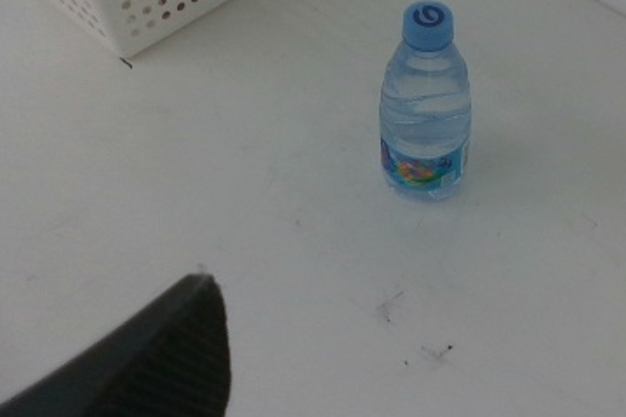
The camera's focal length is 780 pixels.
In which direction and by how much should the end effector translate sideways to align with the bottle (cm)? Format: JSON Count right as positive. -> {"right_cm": -0.8}
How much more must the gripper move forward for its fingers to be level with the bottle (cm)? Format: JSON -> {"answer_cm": 37.6}
